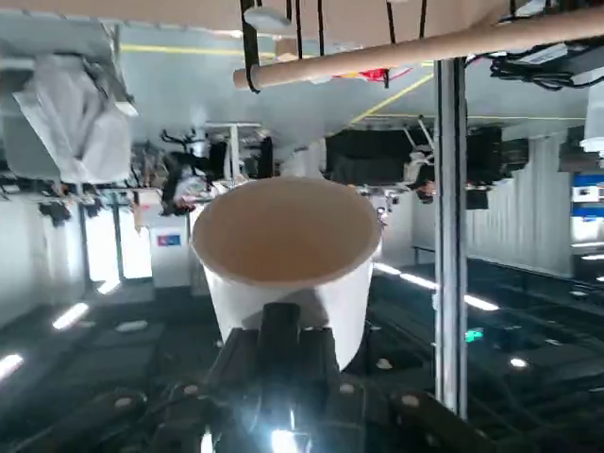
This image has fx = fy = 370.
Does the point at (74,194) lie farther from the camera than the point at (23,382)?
yes
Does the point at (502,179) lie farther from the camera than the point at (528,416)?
yes
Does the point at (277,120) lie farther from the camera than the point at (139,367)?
no
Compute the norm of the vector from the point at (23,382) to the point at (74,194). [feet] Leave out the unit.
8.6
